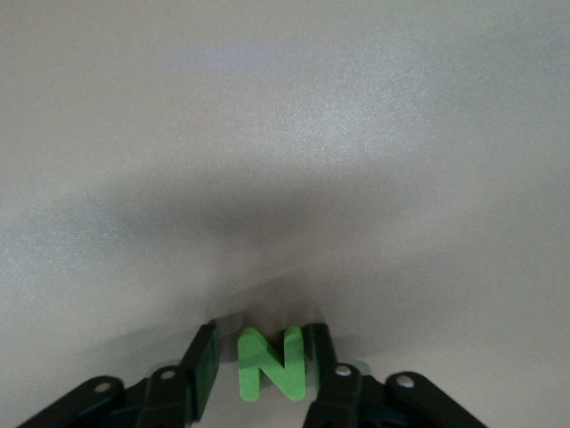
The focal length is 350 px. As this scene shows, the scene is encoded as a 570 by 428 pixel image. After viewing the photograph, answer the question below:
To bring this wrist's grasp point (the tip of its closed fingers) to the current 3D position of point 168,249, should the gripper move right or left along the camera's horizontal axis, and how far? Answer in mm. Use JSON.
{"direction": "left", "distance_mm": 40}

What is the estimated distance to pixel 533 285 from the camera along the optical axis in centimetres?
14.7

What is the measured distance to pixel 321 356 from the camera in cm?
12.7

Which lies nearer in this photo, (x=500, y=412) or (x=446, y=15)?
(x=446, y=15)

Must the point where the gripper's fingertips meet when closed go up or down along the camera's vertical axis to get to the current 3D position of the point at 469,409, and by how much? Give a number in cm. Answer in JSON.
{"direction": "down", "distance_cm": 2.8}

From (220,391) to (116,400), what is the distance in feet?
0.20

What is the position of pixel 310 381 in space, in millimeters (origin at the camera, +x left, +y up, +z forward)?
(-11, -75, 156)

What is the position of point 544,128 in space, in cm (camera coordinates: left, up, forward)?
(-10.5, 3.5, 13.8)

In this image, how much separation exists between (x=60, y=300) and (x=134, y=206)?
2.22 inches

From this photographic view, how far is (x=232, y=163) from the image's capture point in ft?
0.47

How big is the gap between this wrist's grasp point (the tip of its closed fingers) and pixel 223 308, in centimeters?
2.8

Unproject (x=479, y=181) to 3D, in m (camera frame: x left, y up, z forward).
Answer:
(-0.080, 0.014, 0.142)

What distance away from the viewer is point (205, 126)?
142 millimetres

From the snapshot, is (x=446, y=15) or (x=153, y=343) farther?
(x=153, y=343)

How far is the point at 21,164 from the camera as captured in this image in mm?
145

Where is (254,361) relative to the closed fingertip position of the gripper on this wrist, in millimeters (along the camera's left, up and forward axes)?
(3, -4, -14)

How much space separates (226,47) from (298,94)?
0.03 meters

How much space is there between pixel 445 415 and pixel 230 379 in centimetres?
9.6

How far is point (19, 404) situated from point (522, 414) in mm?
232

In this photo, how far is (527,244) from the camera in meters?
0.14

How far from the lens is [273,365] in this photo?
5.89 inches

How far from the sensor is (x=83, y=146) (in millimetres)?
144

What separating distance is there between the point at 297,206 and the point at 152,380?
0.08 m

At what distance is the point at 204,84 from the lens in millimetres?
139
